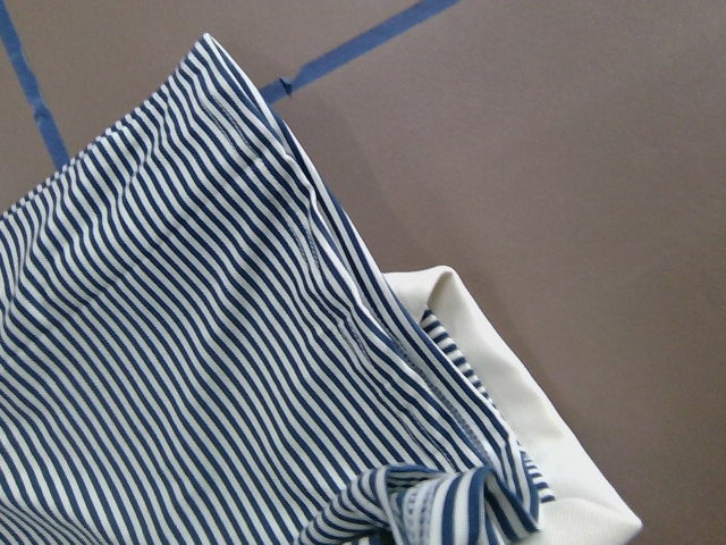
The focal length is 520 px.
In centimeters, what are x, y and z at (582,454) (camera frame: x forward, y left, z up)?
(21.8, -9.1, -7.6)

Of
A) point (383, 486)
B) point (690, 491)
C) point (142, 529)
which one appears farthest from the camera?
point (142, 529)

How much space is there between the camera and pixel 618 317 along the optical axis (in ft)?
0.774

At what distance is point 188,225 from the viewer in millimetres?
257

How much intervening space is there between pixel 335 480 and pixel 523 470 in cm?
8.1

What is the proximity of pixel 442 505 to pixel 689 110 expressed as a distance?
8.18 inches

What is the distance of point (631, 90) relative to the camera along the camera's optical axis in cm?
24.5

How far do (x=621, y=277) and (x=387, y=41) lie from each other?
0.159m

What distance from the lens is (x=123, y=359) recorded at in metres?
0.266

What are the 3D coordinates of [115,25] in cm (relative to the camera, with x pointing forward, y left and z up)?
(28.3, 13.5, 13.3)

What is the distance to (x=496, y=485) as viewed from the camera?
20.3 cm

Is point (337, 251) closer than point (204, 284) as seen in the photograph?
Yes

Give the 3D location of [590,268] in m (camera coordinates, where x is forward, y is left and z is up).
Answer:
(0.239, -0.103, 0.001)

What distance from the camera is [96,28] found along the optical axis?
0.932 ft

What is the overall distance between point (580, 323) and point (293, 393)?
0.442 feet

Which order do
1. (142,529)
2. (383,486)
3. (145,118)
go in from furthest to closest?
1. (145,118)
2. (142,529)
3. (383,486)

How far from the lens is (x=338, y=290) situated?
0.770 ft

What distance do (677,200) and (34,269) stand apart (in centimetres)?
31.3

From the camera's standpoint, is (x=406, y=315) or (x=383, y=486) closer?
(x=383, y=486)

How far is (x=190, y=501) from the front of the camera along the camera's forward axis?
0.250 meters

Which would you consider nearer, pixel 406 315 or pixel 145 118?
pixel 406 315

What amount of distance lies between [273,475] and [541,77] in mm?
226

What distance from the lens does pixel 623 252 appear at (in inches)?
9.39
